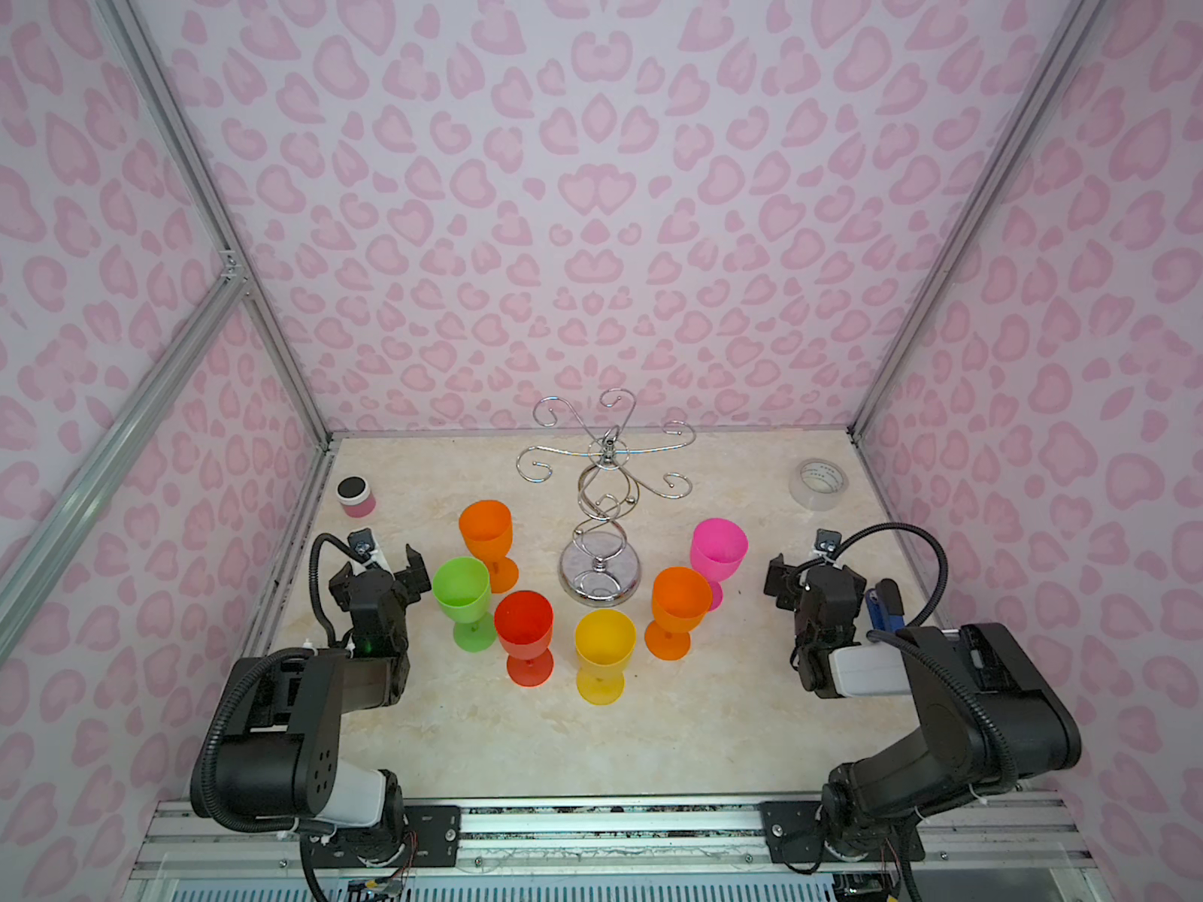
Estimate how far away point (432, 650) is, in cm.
92.3
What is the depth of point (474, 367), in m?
1.14
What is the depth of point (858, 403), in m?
1.22
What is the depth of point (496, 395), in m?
1.19
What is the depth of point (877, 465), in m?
1.22
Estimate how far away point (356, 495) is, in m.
1.05
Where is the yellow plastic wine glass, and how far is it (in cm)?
(605, 639), 81.4 cm
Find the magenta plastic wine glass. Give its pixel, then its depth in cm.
(717, 546), 89.4 cm
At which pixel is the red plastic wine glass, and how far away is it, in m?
(523, 621), 0.800 m
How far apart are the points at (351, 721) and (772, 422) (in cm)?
101.7
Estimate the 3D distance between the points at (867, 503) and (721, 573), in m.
0.43
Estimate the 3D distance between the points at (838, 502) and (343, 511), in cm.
96.7
